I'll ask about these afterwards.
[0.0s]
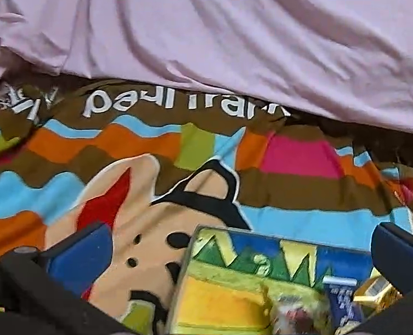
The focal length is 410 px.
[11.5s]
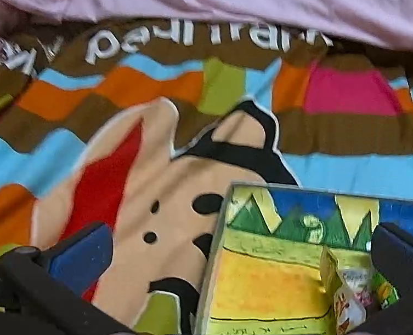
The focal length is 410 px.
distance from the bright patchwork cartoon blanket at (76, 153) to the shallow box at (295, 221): 245 mm
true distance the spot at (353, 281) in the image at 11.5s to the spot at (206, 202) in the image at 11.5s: 177 mm
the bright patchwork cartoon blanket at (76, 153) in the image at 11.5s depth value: 406 mm
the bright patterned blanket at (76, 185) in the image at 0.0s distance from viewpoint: 519 mm
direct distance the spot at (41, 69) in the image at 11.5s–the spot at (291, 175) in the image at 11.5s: 385 mm
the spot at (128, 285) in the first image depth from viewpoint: 464 mm
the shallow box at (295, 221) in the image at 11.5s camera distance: 436 mm
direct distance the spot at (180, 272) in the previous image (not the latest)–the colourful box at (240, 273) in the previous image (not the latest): 91 mm
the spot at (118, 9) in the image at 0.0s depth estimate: 829 mm
